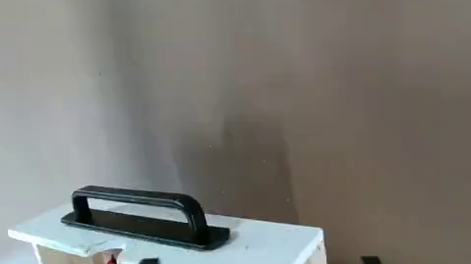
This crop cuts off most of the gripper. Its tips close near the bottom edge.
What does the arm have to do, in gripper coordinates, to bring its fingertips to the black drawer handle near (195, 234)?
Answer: left by 5.8cm, down by 3.6cm, forward by 12.1cm
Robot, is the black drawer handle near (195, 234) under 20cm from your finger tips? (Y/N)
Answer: Y
